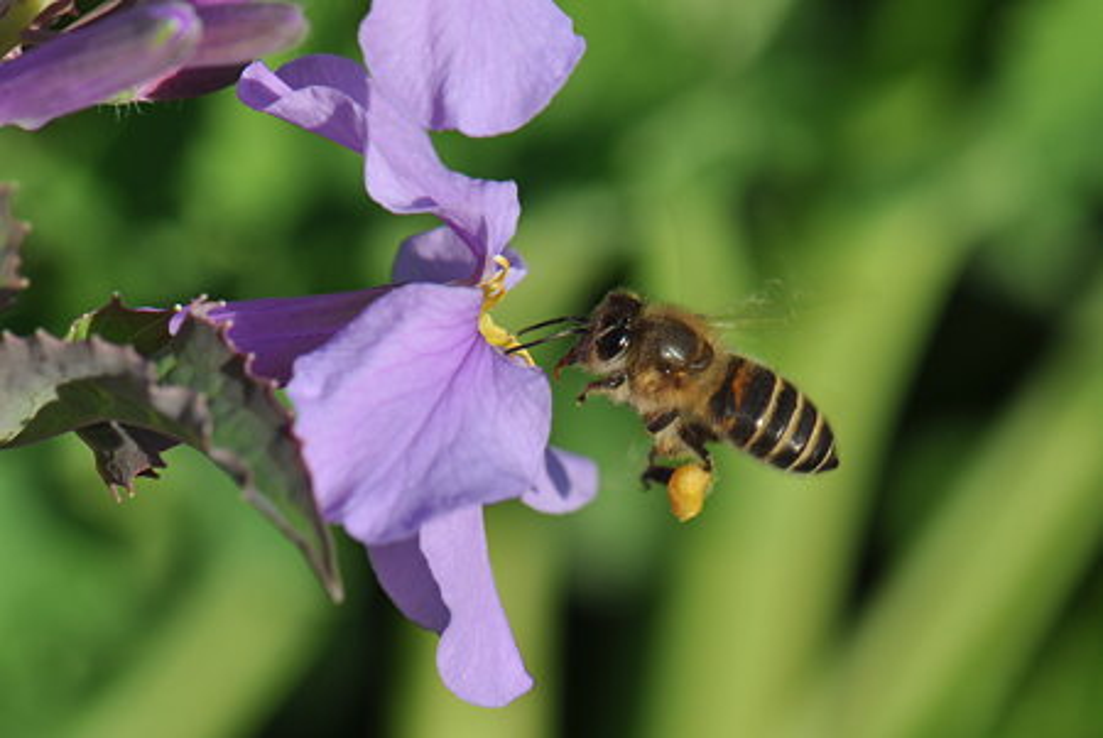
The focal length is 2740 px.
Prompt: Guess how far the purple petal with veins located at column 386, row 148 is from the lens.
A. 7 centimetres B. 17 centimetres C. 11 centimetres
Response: C

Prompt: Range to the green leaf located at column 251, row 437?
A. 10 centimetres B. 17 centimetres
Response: A

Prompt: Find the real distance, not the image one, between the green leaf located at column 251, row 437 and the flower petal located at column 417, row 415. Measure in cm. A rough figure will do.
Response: 1 centimetre

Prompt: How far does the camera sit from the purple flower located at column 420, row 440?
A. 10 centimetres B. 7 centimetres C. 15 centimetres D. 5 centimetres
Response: A

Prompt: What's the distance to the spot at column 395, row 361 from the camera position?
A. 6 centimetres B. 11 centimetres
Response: B

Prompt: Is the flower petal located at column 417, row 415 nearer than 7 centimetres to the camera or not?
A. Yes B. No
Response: B

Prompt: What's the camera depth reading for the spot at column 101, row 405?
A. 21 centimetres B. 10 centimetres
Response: B

